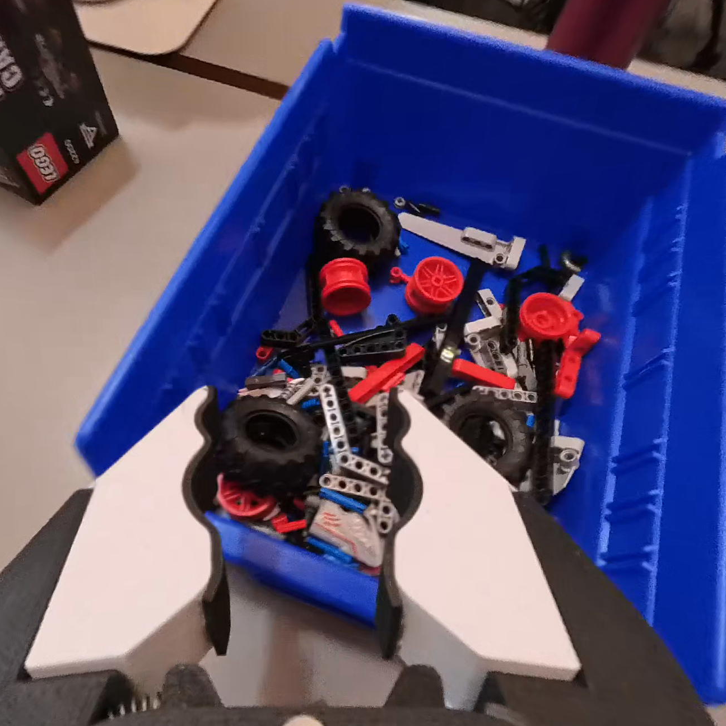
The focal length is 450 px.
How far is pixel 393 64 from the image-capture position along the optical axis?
0.295 metres

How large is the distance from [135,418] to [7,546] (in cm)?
12.7

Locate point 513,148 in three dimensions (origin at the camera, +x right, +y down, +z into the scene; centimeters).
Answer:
(8.6, -12.5, 31.4)

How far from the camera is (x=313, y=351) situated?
0.275 m

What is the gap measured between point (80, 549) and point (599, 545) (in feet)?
0.678

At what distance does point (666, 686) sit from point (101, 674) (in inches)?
2.94

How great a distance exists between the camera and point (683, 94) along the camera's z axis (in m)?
0.274

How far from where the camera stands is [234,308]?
0.228 m

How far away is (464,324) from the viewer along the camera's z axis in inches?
11.61

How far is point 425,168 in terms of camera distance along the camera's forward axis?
0.337 meters

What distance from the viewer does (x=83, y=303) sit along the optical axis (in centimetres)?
27.9

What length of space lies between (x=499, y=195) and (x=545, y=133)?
0.044 metres

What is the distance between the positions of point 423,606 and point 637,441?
0.615 ft

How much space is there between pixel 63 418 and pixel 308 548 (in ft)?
0.528

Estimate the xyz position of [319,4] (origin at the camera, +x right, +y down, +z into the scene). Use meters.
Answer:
(-0.049, -0.326, 0.476)

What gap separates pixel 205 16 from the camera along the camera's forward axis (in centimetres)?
44.6

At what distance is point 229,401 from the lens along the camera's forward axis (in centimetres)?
24.5

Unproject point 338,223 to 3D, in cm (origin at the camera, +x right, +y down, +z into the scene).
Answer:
(-2.0, -8.4, 30.2)
